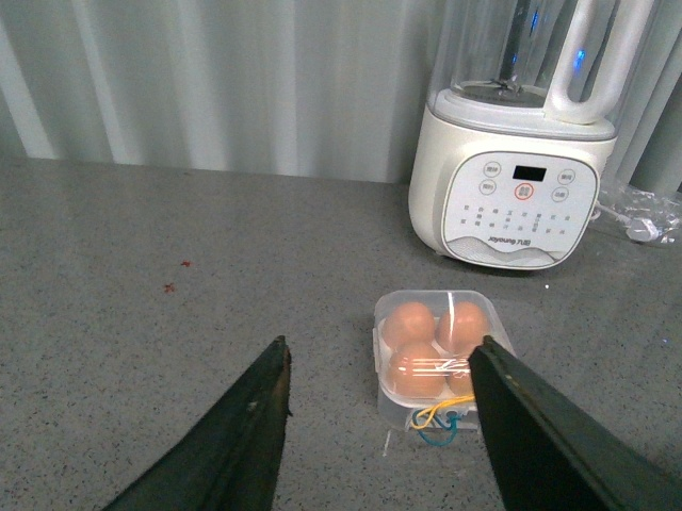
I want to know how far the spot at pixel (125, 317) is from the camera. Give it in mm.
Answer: 410 mm
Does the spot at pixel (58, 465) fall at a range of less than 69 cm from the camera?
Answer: Yep
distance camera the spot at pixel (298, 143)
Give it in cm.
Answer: 71 cm
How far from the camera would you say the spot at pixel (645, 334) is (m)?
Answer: 0.44 m
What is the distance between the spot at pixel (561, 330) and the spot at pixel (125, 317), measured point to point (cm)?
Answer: 44 cm
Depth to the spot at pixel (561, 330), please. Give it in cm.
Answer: 44 cm
